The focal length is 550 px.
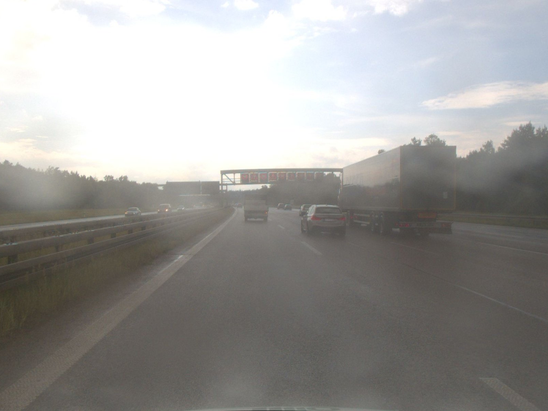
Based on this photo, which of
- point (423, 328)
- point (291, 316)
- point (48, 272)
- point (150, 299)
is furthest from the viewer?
point (150, 299)

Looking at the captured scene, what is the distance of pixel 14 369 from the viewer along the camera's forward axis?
17.3ft

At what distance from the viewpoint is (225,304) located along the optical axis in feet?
28.0

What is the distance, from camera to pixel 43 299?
7.60 m

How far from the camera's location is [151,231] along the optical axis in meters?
17.2

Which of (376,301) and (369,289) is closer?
(376,301)

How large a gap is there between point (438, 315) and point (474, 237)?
17.2 m

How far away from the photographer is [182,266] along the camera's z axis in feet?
45.0

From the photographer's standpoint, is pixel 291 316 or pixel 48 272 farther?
pixel 48 272

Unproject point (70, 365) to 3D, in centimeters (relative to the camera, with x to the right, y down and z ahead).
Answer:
(-196, 148, 532)

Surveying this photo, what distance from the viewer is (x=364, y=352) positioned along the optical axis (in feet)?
18.8

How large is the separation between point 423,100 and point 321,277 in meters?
13.9

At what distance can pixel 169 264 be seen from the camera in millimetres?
14072

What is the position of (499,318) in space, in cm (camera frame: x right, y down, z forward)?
(315, 149, 775)

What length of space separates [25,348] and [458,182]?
21.0m

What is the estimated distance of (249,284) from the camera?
10.6 meters

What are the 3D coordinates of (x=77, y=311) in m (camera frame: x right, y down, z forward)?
(-2.80, 1.45, 7.86)

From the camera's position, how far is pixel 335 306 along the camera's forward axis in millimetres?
8448

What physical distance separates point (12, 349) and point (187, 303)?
3009mm

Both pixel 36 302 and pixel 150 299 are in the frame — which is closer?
pixel 36 302

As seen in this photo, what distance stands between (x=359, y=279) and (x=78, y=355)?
269 inches

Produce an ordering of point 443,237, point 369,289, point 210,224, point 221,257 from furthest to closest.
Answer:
point 210,224
point 443,237
point 221,257
point 369,289

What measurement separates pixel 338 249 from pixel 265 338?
18.5 metres
